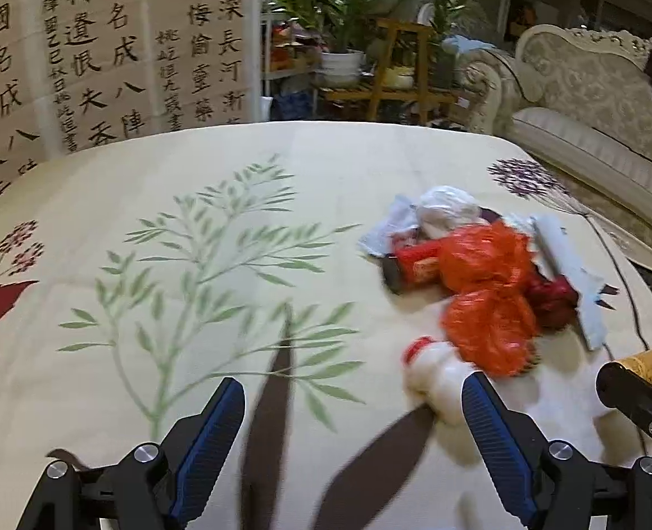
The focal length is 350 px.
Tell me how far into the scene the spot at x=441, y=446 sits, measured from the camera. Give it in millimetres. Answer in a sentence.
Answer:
Seen from the camera, the spot at x=441, y=446 lies at a depth of 128 mm.
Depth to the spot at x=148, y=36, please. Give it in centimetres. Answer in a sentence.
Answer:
The depth of the spot at x=148, y=36 is 64.4 cm.
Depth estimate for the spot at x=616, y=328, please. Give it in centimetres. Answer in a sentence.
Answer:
The spot at x=616, y=328 lies at roughly 17.1 cm from the camera.
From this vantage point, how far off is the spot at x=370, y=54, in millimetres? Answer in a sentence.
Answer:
The distance between the lens and the spot at x=370, y=54 is 1158 mm.
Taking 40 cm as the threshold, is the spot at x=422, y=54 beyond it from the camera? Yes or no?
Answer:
yes
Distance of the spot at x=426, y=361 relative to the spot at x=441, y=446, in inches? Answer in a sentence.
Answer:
As the crow flies, the spot at x=441, y=446 to the spot at x=426, y=361 is 1.5 in.
